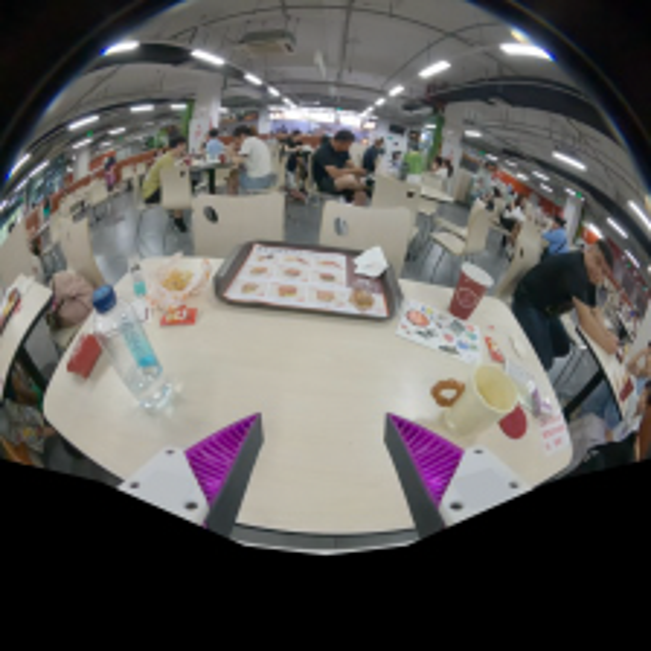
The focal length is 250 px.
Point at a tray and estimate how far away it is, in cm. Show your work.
Position in the image: (306, 280)
Opposite edges: (219, 269), (399, 287)
Apparent size = sqrt((399 - 219)**2 + (287 - 269)**2) = 181 px
Real size ~ 42.4 cm
Depth = focal length * real size / apparent size = 250 * 42.4 / 181 = 58.6 cm
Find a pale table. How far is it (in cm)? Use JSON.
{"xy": [321, 379], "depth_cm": 40.6}
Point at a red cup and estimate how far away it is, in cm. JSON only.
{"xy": [469, 292], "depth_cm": 52.3}
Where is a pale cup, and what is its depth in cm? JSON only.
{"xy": [495, 390], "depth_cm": 33.3}
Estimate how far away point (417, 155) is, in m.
1.991
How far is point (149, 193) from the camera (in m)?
1.861
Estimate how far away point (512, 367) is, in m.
0.472
